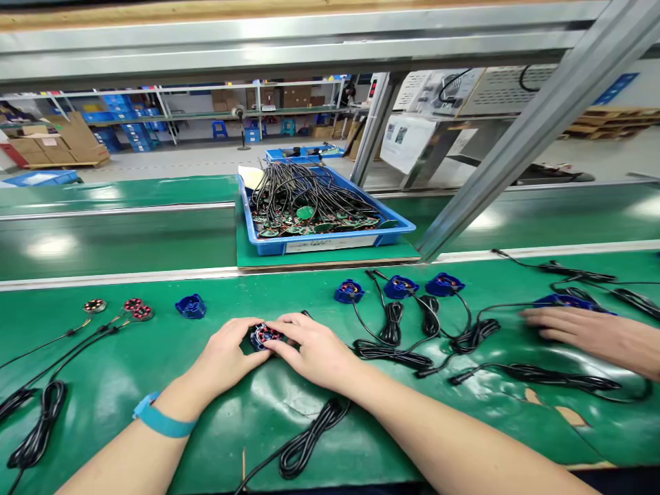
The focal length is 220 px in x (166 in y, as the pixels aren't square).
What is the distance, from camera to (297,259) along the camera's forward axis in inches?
20.33

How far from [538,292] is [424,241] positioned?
0.844 ft

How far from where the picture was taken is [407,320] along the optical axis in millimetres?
472

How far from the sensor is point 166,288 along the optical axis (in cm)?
41.5

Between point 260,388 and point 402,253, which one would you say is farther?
point 402,253

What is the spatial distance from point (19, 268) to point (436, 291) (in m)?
2.020

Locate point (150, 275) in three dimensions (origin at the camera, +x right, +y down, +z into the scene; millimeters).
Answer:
(-438, 95, 432)

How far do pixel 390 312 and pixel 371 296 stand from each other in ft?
0.188

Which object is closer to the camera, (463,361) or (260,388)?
(260,388)

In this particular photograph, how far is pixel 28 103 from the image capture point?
3593mm

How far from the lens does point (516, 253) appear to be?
0.750m

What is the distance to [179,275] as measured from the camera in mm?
452

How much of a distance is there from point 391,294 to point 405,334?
10.7cm

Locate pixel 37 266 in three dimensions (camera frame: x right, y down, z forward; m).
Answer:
(-1.619, 0.148, 0.773)

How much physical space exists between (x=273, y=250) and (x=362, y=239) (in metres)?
0.207

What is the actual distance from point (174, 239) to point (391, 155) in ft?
3.379

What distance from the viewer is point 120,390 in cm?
25.0

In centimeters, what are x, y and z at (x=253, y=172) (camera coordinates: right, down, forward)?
(-29.1, -38.7, 78.4)

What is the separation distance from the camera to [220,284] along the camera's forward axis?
45.5 cm

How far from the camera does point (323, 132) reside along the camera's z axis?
15.700ft
